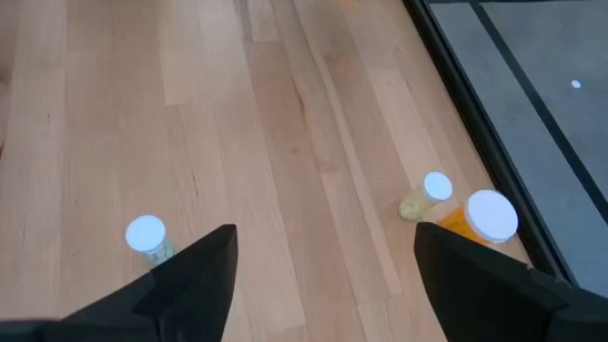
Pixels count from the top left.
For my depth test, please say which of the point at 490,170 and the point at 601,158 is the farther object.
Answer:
point at 601,158
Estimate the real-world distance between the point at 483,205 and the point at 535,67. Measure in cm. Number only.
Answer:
200.2
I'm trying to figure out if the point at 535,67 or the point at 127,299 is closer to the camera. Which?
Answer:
point at 127,299
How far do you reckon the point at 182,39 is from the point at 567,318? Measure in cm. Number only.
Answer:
44.2
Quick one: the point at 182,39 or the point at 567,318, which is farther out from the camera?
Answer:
point at 182,39
